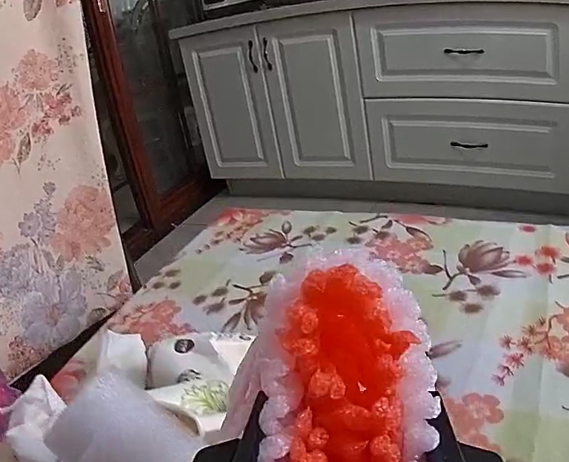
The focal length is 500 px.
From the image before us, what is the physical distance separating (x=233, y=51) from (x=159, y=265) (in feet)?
2.866

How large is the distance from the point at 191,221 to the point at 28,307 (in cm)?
151.4

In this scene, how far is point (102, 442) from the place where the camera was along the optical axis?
18.0 centimetres

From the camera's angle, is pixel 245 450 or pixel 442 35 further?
pixel 442 35

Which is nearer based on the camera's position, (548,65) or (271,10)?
(548,65)

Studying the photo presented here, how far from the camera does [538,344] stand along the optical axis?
0.315 meters

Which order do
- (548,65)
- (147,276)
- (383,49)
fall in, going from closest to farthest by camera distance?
(548,65) < (383,49) < (147,276)

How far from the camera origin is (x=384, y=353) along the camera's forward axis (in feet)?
0.326

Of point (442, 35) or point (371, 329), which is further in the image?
point (442, 35)

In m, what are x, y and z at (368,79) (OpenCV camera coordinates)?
(0.283, -0.536, 1.699)

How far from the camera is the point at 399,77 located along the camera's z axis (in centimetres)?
164.4

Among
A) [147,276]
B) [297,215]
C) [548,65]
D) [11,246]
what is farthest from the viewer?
[147,276]

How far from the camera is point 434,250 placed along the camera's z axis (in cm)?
44.8

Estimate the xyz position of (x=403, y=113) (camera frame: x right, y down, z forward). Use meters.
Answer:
(0.407, -0.419, 1.698)

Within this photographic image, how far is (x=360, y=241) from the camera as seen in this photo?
48.8cm

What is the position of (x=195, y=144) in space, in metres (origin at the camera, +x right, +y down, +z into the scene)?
(-0.433, -0.419, 2.394)

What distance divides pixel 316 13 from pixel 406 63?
0.368 metres

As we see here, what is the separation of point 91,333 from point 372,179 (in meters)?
1.323

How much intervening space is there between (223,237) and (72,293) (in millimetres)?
354

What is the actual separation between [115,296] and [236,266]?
426mm

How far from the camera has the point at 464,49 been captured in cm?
148.9

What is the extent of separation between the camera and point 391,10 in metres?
1.540

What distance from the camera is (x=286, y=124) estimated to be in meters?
1.948
